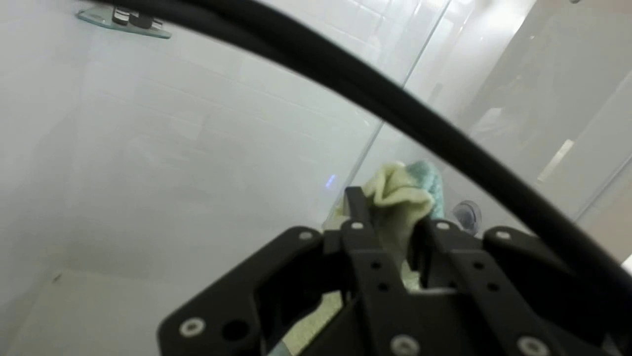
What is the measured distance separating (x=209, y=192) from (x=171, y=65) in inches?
22.16

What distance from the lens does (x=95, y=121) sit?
4.495 ft

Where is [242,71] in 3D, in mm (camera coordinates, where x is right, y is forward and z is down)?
(-289, 1379, -407)

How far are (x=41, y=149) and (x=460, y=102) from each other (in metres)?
1.626

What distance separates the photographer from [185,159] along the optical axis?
1.520 m

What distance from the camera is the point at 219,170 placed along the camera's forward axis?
1572mm

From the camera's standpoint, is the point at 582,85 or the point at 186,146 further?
the point at 186,146

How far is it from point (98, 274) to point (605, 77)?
2212 mm

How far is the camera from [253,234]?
1.785 metres

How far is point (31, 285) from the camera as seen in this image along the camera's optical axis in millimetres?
1495

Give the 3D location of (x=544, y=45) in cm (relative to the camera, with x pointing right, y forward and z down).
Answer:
(88.8, 142.4, -52.5)

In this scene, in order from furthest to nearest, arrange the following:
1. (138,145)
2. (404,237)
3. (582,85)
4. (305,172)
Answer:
1. (305,172)
2. (138,145)
3. (582,85)
4. (404,237)

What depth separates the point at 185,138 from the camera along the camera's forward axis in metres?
1.474

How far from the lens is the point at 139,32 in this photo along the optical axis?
121.7cm

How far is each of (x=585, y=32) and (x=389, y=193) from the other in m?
1.539

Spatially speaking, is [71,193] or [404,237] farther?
[71,193]

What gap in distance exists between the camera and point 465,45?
1.504 meters

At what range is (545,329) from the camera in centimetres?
7.5

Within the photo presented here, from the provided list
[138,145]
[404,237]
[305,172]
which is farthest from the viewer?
[305,172]

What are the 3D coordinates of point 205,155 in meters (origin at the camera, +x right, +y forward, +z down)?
(-0.474, 1.526, -0.097)

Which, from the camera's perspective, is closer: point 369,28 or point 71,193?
point 369,28

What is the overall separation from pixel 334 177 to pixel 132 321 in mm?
1180

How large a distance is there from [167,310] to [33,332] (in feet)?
1.747
